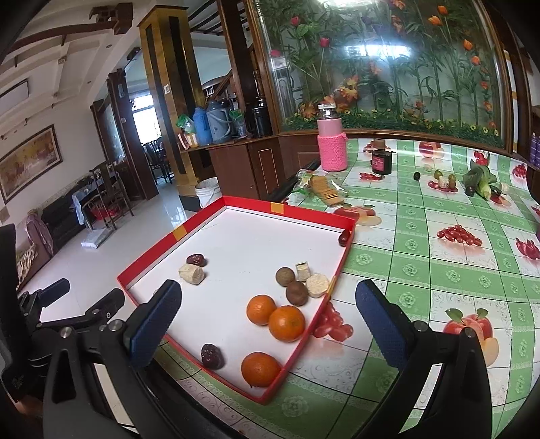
Query: What's the distance from my viewpoint to the dark jar at pixel (381, 162)?
Result: I'd say 45.6 cm.
Query: How much larger is the depth of point (104, 206) than that of the shallow red tray at pixel (317, 214)?
Result: 202.5 cm behind.
Query: depth from camera for the green fruit-print tablecloth at pixel (422, 270)
Result: Maybe 20.6 cm.
Query: Next: the cracker packet at pixel (330, 188) or the pink knit-covered bottle at pixel (332, 149), which is closer to the camera?
Result: The cracker packet, by the look of it.
Query: What's the z-distance of point (264, 121) from the camera?
Result: Roughly 140.4 cm.
Query: What depth does the camera see point (105, 156) at?
Result: Its depth is about 355.2 cm.
Query: The shallow red tray at pixel (317, 214) and the pink knit-covered bottle at pixel (332, 149): distance?
Result: About 27.4 cm apart.
Query: does the camera sit more than 60 cm from point (347, 112)
True or false?
Result: True.
